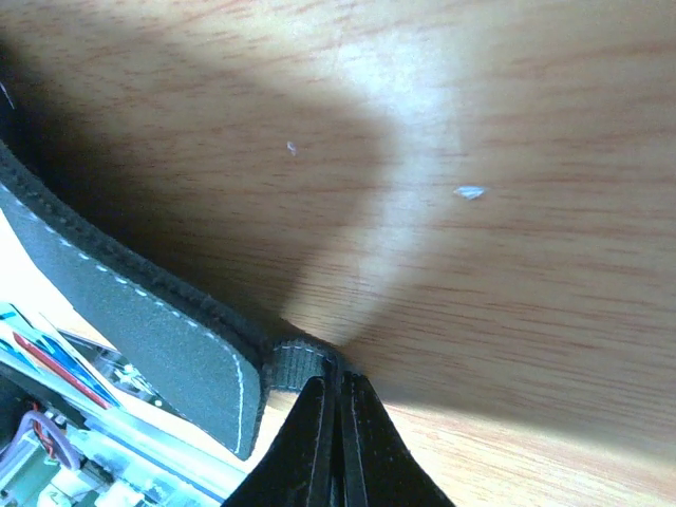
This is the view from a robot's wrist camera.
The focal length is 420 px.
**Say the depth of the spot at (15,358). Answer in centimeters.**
Approximately 38.0 centimeters.

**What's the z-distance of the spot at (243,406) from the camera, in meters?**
Looks like 0.098 meters.

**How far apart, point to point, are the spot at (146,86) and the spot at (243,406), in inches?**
Roughly 2.8 inches in a straight line.

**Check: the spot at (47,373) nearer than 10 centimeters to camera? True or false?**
false

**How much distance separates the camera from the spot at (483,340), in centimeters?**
Its depth is about 6.6 centimeters.

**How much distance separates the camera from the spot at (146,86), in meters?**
Somewhere near 0.064 meters.

